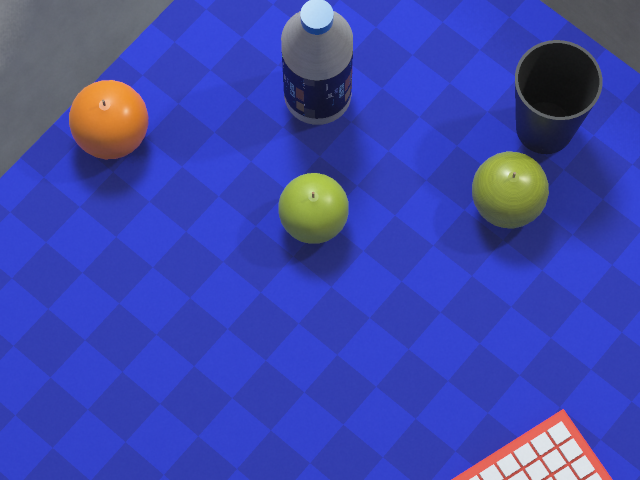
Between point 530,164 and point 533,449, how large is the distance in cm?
27.0

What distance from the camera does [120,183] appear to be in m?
1.782

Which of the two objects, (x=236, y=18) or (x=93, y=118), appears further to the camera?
(x=236, y=18)

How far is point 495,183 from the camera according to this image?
1.712 m

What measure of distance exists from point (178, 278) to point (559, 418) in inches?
15.25

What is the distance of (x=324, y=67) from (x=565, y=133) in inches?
9.52

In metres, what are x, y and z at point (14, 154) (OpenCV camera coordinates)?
(-0.423, -0.118, 2.507)

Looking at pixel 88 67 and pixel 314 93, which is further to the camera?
pixel 88 67

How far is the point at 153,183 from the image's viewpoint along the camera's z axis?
1782 mm

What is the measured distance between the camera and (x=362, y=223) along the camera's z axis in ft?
5.799

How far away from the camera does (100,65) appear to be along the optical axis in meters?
2.550

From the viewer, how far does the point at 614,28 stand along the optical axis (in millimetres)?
2375

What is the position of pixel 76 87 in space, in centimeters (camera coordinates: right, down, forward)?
(-34.1, -21.3, 253.1)

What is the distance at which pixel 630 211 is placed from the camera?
1.771m

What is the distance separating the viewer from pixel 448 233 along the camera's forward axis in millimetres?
1764

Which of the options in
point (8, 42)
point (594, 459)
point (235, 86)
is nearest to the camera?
point (594, 459)

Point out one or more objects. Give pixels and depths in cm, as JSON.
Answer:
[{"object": "cup", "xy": [555, 93], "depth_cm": 178.8}]

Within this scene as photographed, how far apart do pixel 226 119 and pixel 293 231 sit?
0.508 ft
